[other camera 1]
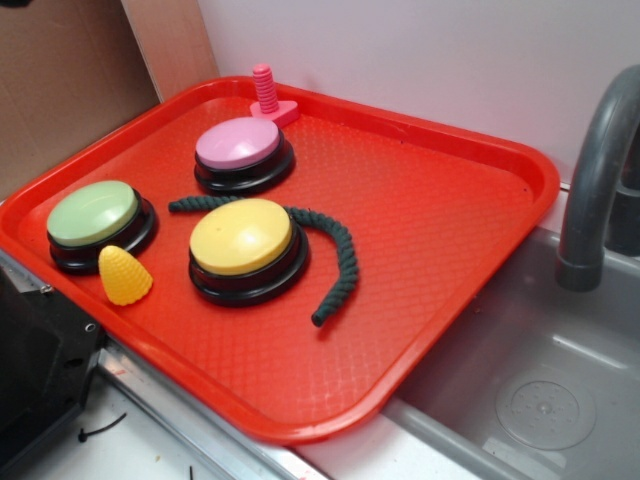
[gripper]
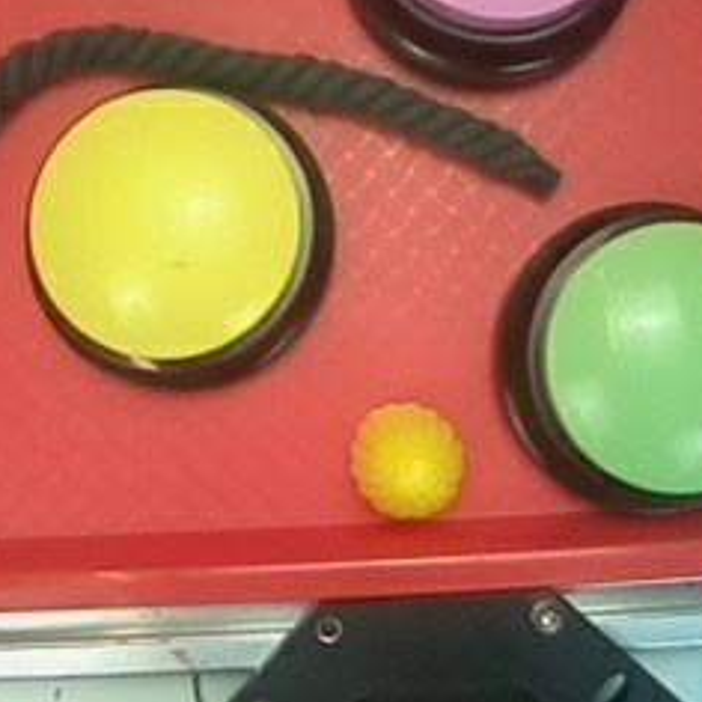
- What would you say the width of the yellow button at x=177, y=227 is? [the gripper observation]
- 72 millimetres
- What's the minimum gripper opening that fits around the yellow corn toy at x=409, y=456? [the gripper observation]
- 30 millimetres
